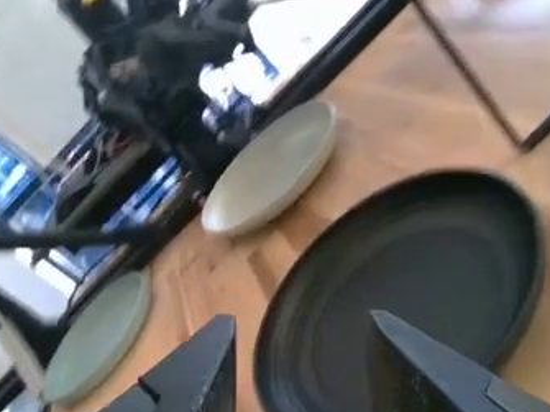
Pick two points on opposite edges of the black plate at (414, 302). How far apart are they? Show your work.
True span ≈ 19.1 cm
Opposite edges: (262, 401), (533, 210)
Span in the image = √((533 - 262)² + (401 - 210)²) = 332 px
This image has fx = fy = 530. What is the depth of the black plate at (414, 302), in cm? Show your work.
Depth = focal length · true span / span in the image = 530 · 19.1 / 332 = 30.5 cm
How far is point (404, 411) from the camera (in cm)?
8.2
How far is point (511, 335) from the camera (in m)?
0.234
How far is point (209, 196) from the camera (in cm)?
66.7
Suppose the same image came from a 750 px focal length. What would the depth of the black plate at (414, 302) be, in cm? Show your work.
Depth = focal length · true span / span in the image = 750 · 19.1 / 332 = 43.1 cm
